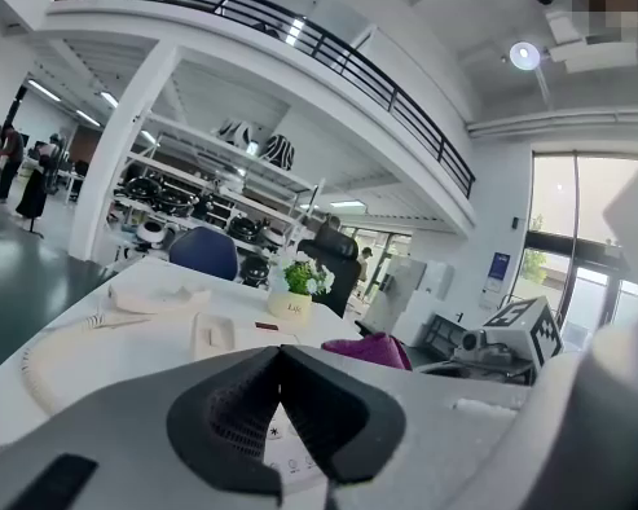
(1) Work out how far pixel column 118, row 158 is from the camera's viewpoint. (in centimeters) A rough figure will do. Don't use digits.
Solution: one hundred six centimetres
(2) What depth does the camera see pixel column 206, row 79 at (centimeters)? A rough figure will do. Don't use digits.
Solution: one hundred seventy-eight centimetres
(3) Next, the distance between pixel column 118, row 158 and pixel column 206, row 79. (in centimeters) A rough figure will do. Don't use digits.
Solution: one hundred seventy-one centimetres
